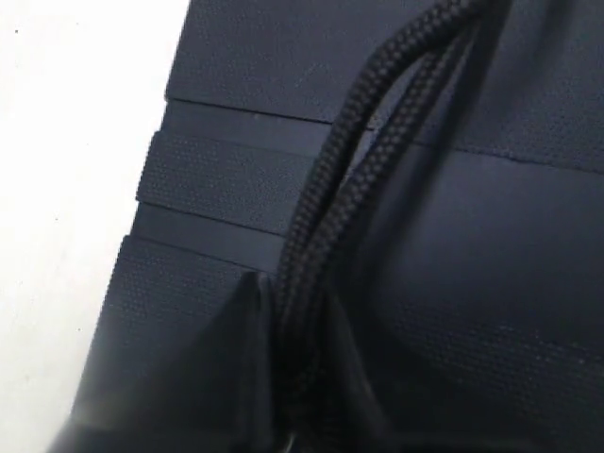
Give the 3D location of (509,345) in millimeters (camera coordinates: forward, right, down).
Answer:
(123, 55, 37)

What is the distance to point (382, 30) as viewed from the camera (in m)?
0.15

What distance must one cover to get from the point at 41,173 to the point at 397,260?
0.22 metres

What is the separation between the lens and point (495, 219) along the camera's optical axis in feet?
0.42

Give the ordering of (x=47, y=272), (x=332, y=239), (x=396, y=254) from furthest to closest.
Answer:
(x=47, y=272) → (x=396, y=254) → (x=332, y=239)

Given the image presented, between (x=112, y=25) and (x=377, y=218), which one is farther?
(x=112, y=25)

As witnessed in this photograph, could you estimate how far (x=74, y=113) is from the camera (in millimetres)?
267

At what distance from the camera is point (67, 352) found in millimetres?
240

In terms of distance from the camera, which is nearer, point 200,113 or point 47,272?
point 200,113

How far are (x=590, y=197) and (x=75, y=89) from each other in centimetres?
26.0

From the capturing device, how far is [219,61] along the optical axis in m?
0.17

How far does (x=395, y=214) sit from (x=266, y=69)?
6.6 cm

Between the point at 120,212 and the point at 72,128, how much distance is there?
0.06 meters

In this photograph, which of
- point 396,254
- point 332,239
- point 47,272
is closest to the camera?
point 332,239

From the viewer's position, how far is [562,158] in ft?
0.41

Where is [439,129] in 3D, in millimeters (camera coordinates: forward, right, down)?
(136, 40, -22)

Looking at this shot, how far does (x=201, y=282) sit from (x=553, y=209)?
0.11m

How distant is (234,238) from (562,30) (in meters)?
0.11

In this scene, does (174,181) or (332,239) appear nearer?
(332,239)

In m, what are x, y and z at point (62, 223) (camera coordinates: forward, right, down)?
(0.256, -0.130, 0.010)

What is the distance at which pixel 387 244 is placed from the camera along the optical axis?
0.14m

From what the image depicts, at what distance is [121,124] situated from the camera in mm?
254

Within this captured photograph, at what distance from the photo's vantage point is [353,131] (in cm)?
10.5
